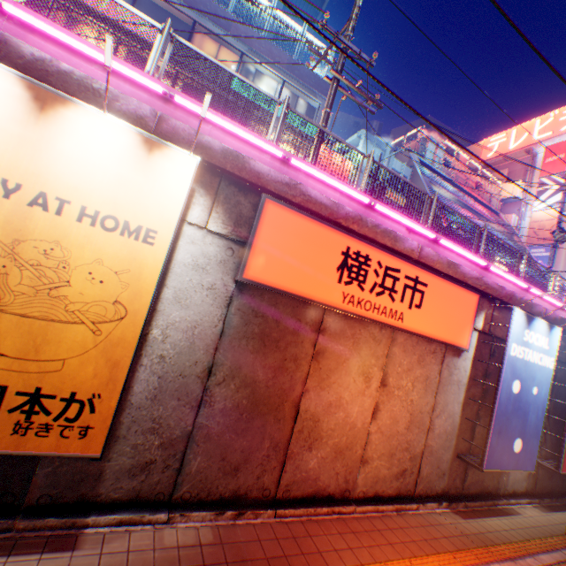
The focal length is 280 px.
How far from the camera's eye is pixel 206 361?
196 inches

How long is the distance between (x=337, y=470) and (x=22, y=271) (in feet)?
22.0

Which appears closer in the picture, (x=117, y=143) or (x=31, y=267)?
(x=31, y=267)

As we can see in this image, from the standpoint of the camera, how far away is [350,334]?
6.27 meters

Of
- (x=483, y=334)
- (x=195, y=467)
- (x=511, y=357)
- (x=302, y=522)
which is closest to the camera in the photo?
(x=195, y=467)

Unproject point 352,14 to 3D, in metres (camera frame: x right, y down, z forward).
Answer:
(1.90, -7.33, 7.73)

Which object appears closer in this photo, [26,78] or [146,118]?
[26,78]

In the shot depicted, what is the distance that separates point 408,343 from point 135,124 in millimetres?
7139

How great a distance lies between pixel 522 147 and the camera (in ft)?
130

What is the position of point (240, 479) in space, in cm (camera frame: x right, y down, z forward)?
(-80, 368, 529)

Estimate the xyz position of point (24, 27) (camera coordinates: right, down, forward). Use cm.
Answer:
(-375, -369, 410)

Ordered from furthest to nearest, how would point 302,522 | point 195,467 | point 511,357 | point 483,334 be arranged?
point 483,334 > point 511,357 > point 302,522 > point 195,467

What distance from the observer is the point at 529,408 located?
8148mm

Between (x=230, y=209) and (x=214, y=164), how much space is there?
2.53ft

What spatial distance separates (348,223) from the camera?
5926mm

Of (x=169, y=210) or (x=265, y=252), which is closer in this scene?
(x=169, y=210)

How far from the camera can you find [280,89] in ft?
56.6

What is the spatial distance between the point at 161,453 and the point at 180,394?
0.99m

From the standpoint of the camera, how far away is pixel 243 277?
507cm

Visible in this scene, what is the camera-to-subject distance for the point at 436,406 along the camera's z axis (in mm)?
7496

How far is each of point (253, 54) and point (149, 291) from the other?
18204 millimetres

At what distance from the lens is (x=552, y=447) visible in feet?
33.1

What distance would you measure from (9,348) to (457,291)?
29.3 ft
